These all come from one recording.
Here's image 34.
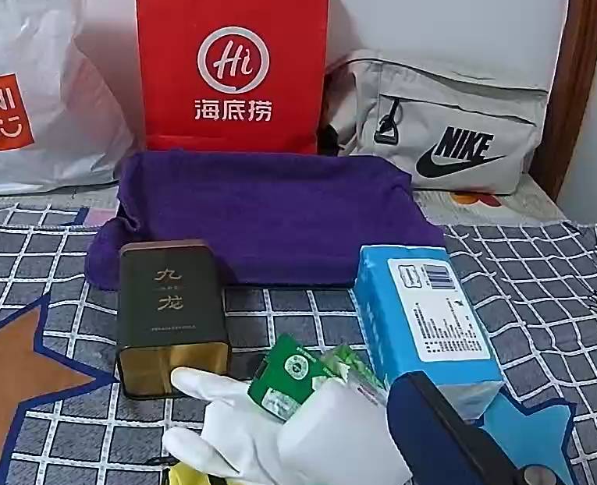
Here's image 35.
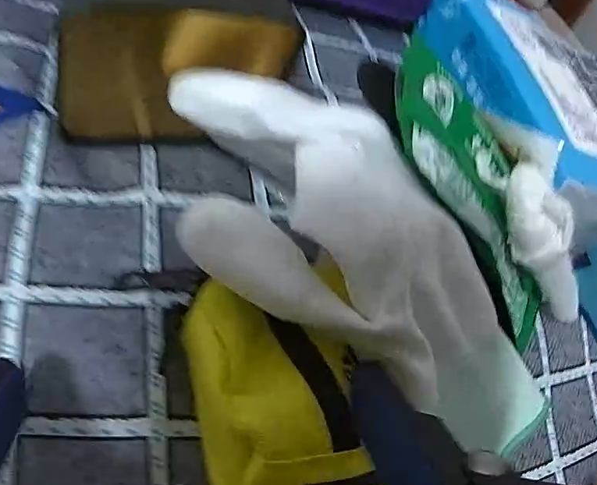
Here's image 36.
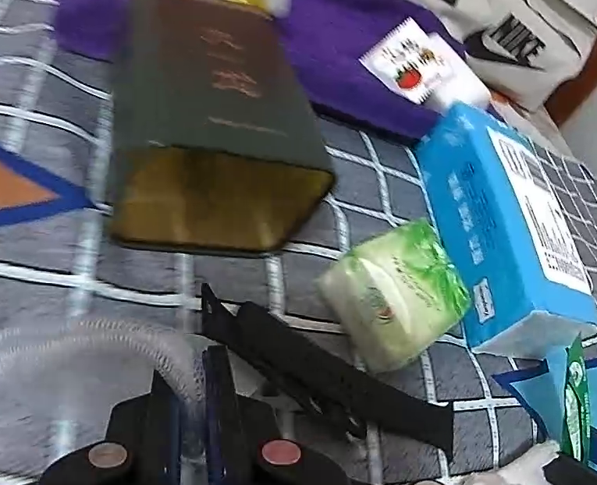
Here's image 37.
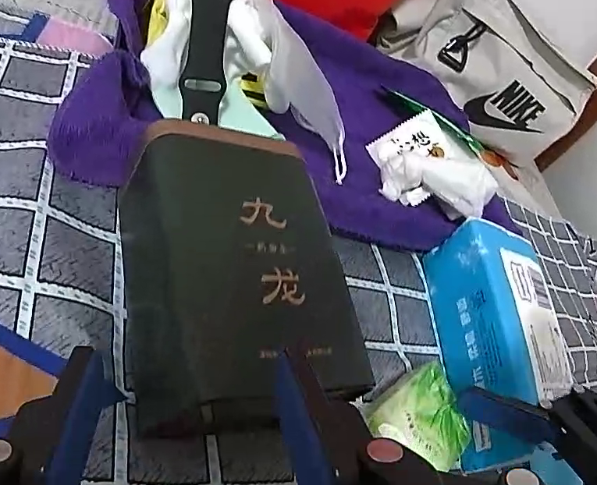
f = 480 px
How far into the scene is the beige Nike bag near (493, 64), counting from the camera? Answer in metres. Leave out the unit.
0.470

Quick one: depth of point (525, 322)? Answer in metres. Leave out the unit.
0.277

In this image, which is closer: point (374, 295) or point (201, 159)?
point (201, 159)

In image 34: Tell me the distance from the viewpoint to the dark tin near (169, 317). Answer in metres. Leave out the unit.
0.327

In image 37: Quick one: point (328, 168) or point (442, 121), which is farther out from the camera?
point (442, 121)

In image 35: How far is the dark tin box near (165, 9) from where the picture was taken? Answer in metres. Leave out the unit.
0.123

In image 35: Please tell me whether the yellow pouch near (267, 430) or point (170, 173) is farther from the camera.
point (170, 173)

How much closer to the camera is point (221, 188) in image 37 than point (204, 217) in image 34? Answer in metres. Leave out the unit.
0.347

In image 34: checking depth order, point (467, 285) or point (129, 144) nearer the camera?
point (467, 285)

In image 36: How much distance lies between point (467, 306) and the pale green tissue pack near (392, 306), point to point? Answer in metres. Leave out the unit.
0.060

